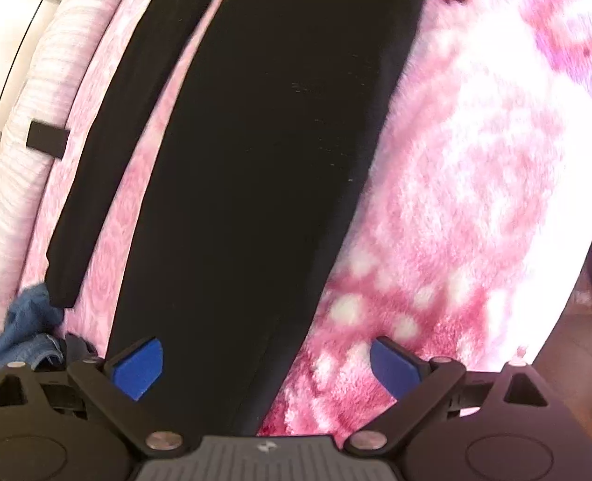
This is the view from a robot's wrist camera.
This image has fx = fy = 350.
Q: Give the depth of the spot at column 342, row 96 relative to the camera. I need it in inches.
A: 7.1 inches or so.
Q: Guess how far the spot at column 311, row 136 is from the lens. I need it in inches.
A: 7.4 inches, roughly.
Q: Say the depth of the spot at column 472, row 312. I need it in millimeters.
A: 133 millimeters, roughly.
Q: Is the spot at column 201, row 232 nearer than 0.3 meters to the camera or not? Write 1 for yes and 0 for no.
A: 1
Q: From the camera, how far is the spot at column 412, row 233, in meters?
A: 0.151 meters or so.
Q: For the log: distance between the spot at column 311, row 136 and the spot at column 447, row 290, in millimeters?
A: It comes to 108 millimeters.
